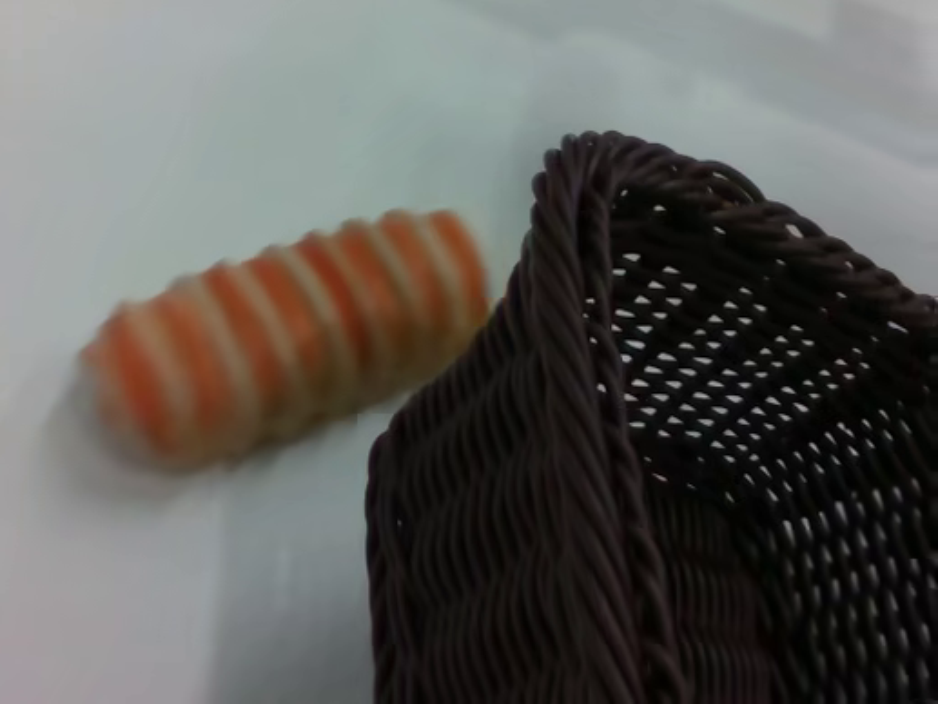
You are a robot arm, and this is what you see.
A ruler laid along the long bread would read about 15.4 cm.
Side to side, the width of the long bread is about 7.0 cm.
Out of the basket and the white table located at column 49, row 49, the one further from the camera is the white table.
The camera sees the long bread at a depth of 38.9 cm.
